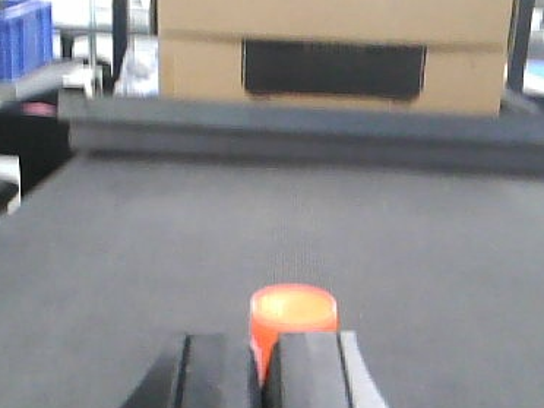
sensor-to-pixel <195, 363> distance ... 10 cm
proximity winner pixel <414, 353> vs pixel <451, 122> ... pixel <414, 353>
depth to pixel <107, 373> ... 45 cm
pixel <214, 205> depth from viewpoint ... 77 cm
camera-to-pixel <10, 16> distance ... 147 cm
